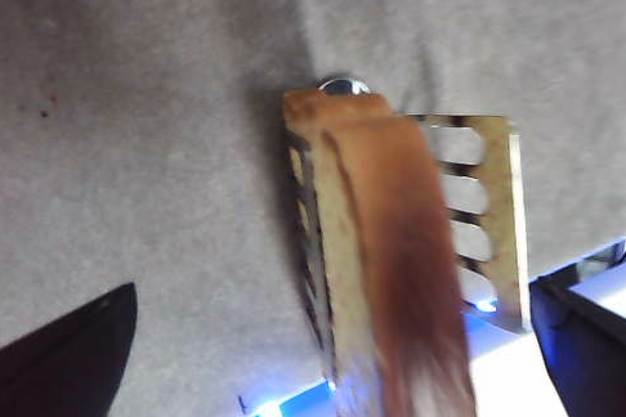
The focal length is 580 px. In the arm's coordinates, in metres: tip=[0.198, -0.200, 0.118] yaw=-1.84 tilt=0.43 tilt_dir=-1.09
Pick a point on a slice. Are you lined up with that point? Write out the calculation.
Slice: at (390, 297)
Where the gripper would land: (335, 299)
Error right in the picture ≈ 0.000 m
Error up in the picture ≈ 0.008 m
Picture right, in the arm's axes = (cos(yaw), sin(yaw)) = (cos(-1.84), sin(-1.84)) = (-0.266, -0.964)
Picture up, in the arm's axes = (-sin(yaw), cos(yaw)) = (0.964, -0.266)
Move = error right · picture right + error up · picture up = 0.000 · (-0.266, -0.964) + 0.008 · (0.964, -0.266) = (0.008, -0.002) m
Target = tip + move = (0.198, -0.200) + (0.008, -0.002) = (0.206, -0.202) m
Distance to move = √(0.008² + (-0.002)²) = 0.008 m
Lined up (within 0.02 m)? 0.008 < 0.02, so yes
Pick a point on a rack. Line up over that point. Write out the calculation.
Rack: at (483, 210)
Where the gripper would land: (335, 299)
Error right in the picture ≈ 0.087 m
Error up in the picture ≈ 0.008 m
Picture right, in the arm's axes = (cos(yaw), sin(yaw)) = (cos(-1.84), sin(-1.84)) = (-0.266, -0.964)
Picture up, in the arm's axes = (-sin(yaw), cos(yaw)) = (0.964, -0.266)
Move = error right · picture right + error up · picture up = 0.087 · (-0.266, -0.964) + 0.008 · (0.964, -0.266) = (-0.015, -0.086) m
Target = tip + move = (0.198, -0.200) + (-0.015, -0.086) = (0.183, -0.286) m
Distance to move = √((-0.015)² + (-0.086)²) = 0.087 m
Lined up to begin with (within 0.02 m)? 0.087 ≥ 0.02, so no
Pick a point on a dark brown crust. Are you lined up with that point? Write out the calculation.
Dark brown crust: at (396, 258)
Where the gripper would land: (335, 299)
Error right in the picture ≈ 0.001 m
Error up in the picture ≈ 0.015 m
Picture right, in the arm's axes = (cos(yaw), sin(yaw)) = (cos(-1.84), sin(-1.84)) = (-0.266, -0.964)
Picture up, in the arm's axes = (-sin(yaw), cos(yaw)) = (0.964, -0.266)
Move = error right · picture right + error up · picture up = 0.001 · (-0.266, -0.964) + 0.015 · (0.964, -0.266) = (0.014, -0.005) m
Target = tip + move = (0.198, -0.200) + (0.014, -0.005) = (0.212, -0.205) m
Distance to move = √(0.014² + (-0.005)²) = 0.015 m
Lined up (within 0.02 m)? 0.015 < 0.02, so yes
